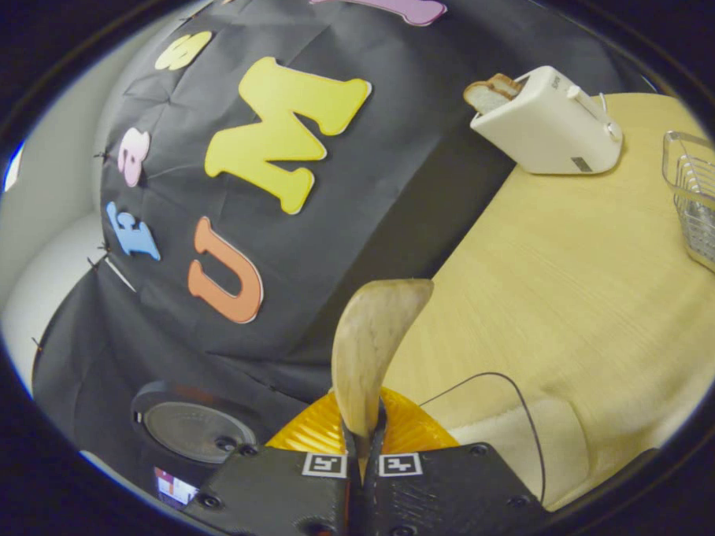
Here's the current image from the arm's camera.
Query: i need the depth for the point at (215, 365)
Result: Close to 88.3 centimeters.
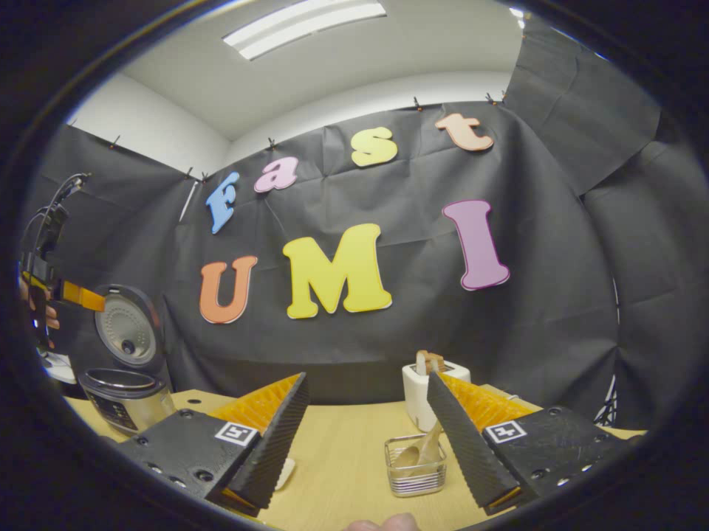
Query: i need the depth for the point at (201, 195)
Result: Close to 121.8 centimeters.
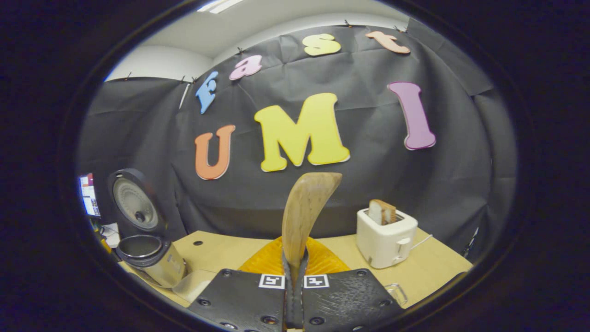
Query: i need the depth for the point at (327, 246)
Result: Close to 52.6 centimeters.
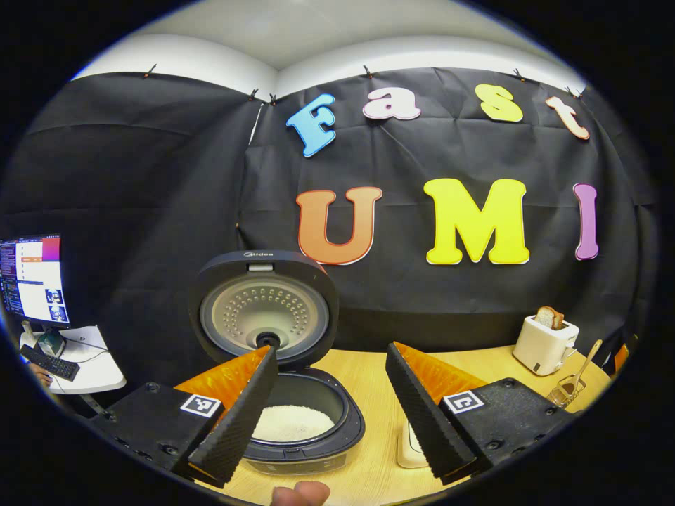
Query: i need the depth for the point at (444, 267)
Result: Close to 62.6 centimeters.
